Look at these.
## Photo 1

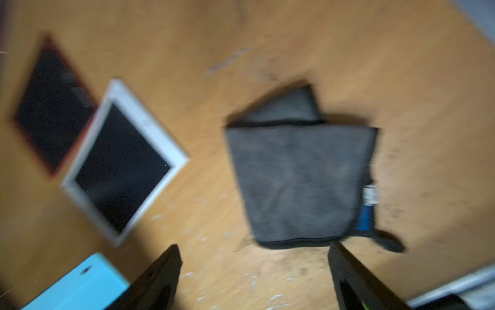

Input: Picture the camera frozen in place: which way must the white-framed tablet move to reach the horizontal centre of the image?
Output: right
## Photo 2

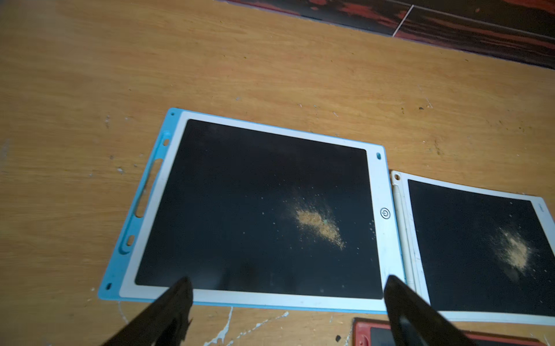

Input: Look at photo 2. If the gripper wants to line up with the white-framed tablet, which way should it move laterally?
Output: right
